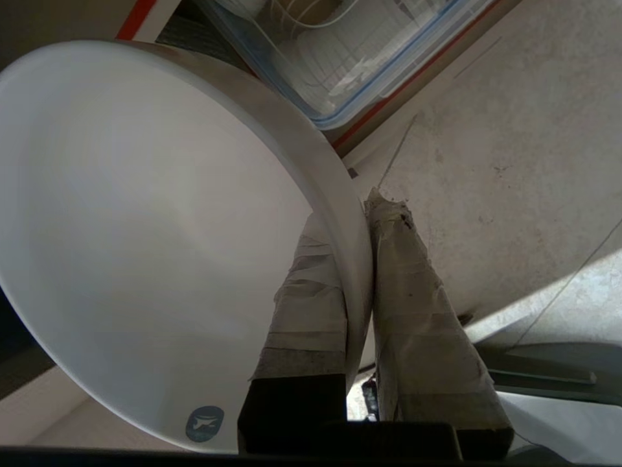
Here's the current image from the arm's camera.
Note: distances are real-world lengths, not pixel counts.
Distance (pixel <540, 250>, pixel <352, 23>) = 47 centimetres.
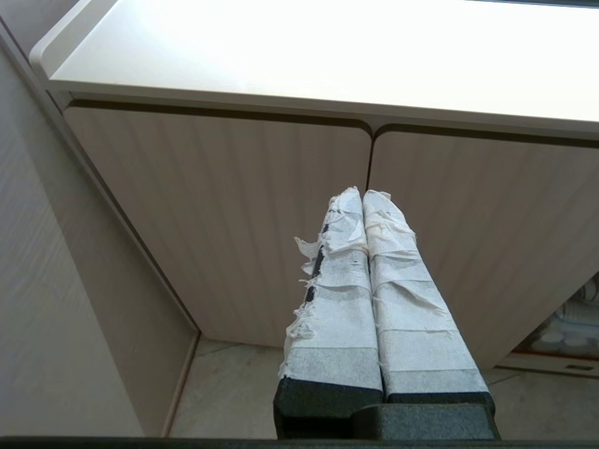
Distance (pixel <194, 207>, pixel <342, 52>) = 35 centimetres.
